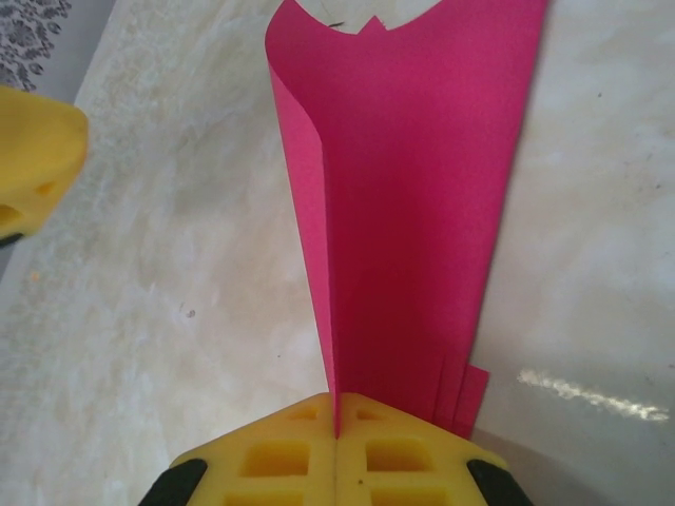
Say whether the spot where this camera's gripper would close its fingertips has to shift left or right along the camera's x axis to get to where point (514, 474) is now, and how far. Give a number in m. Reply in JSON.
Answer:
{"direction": "right", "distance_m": 0.032}

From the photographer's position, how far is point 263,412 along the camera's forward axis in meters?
0.124

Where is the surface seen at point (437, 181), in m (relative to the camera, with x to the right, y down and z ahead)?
(0.025, -0.019, 0.103)

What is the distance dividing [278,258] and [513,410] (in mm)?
87

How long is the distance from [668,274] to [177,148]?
0.745ft

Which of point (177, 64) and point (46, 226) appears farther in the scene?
point (46, 226)

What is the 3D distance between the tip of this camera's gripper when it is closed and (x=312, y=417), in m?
0.017

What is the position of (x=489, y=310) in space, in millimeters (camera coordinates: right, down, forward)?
(33, 11, 89)

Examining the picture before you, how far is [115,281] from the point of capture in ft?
0.754

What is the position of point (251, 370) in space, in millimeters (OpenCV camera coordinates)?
(-28, 36, 133)

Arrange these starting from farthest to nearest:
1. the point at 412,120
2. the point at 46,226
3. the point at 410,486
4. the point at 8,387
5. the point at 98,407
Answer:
the point at 46,226 > the point at 8,387 > the point at 98,407 > the point at 412,120 > the point at 410,486

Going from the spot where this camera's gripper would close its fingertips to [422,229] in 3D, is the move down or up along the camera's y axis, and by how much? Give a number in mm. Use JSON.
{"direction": "up", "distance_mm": 42}

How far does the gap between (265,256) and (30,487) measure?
19.6 centimetres

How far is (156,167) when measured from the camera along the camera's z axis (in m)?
0.243

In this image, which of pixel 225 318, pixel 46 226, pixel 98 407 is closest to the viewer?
pixel 225 318

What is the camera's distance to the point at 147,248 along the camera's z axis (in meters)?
0.217

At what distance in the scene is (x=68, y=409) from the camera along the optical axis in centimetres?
21.7

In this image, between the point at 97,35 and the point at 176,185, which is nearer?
the point at 176,185

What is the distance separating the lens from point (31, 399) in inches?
10.17

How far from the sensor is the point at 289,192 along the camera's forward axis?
5.90 inches

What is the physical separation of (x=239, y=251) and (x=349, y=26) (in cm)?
9.6

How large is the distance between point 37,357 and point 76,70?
0.390m

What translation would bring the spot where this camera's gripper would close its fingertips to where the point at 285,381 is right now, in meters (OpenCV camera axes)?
(-0.016, 0.001, 0.029)

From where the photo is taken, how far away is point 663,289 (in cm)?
7.1

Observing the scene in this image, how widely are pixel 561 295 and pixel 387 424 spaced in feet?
0.139

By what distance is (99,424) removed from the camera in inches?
7.42

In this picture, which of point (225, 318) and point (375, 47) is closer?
point (375, 47)
